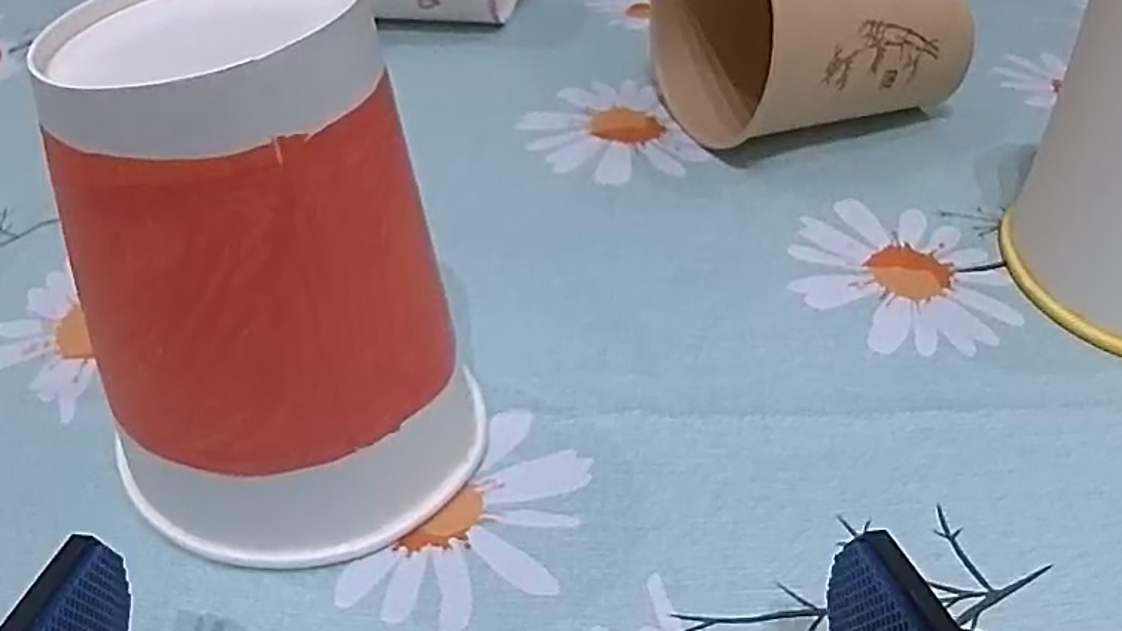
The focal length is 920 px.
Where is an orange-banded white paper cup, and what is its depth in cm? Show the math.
Pixel: (290, 401)
Edges: (84, 312), (425, 216)
Size in the image = √((425 − 84)² + (312 − 216)²) = 354 px
Actual size ≈ 5.7 cm
Depth = focal length × actual size ÷ size in the image = 920 × 5.7 ÷ 354 = 14.8 cm
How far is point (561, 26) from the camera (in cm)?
34.1
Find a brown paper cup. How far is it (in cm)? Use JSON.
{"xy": [779, 30], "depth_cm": 21.7}
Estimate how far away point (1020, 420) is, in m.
0.169
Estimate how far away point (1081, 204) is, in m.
0.181
